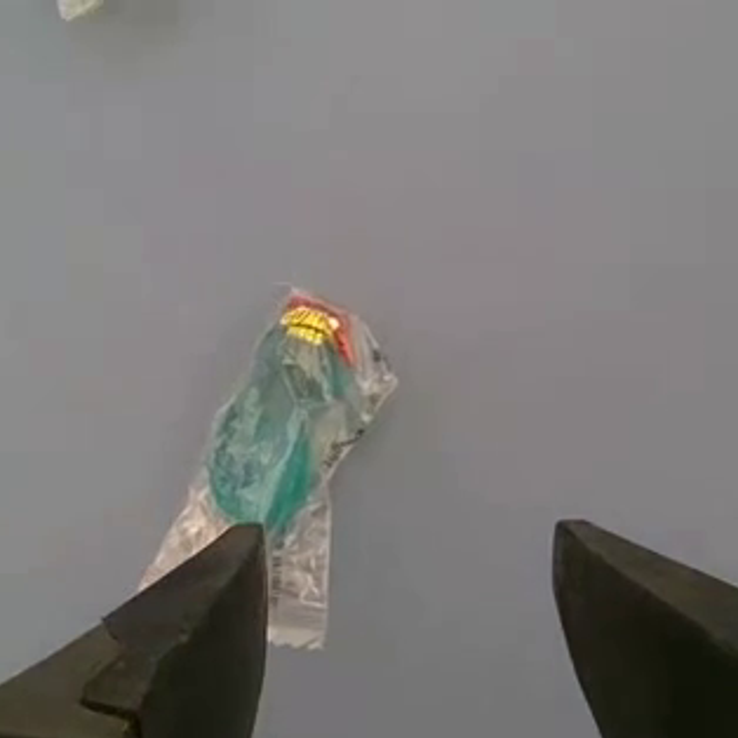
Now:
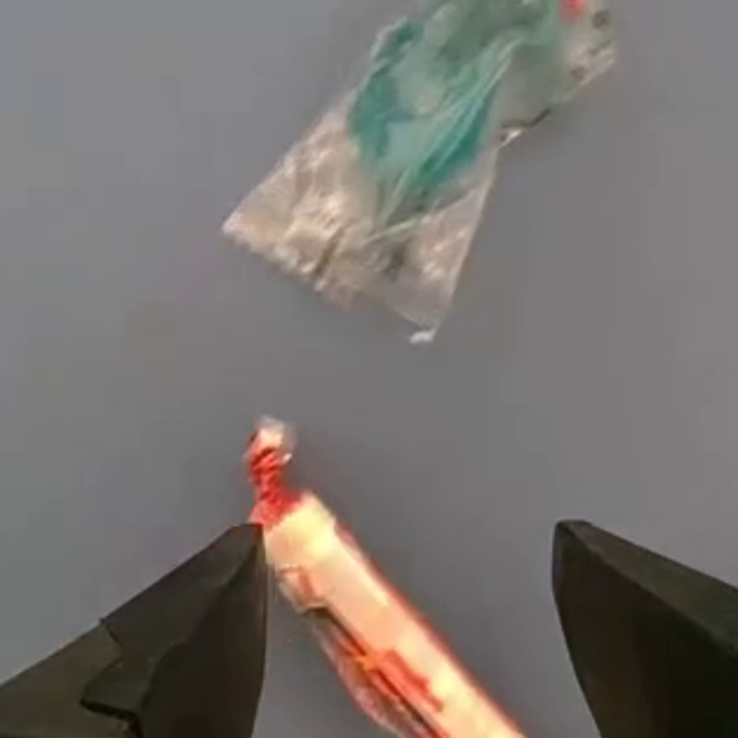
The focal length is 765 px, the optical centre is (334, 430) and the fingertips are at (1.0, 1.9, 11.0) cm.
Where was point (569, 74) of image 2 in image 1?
[368, 399]
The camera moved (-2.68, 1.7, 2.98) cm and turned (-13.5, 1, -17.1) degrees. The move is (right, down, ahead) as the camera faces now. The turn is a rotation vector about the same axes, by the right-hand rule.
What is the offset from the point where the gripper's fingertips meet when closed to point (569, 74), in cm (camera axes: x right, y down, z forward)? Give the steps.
Same point in image 1: (368, 399)
Lens distortion: small
With the camera's turn undone = (368, 399) rotated by (13.5, -1, 17.1) degrees = (391, 226)
Disparity in x = 391 - 569 = -178 px
Pixels from centre = 391 - 334 = 57 px
Depth = (focal length × move right - pixels from centre × move ahead) / disparity = (765 × (-2.68) - 57 × 2.98) / (-178) = (-2050.2 - 169.86) / (-178) = -2220.06 / (-178) = 12.5 cm
Right of the camera = (x - centre x) × depth / focal length = (569 - 334) × 12.5 / 765 = 3.8 cm
Down from the camera = (y - centre y) × depth / focal length = (74 - 430) × 12.5 / 765 = -5.8 cm
Offset = (right, down, depth) - fingertips = (3.8, -5.8, 12.5) - (1.0, 1.9, 11.0) = (2.8, -7.7, 1.5) cm
Between the fingers? no
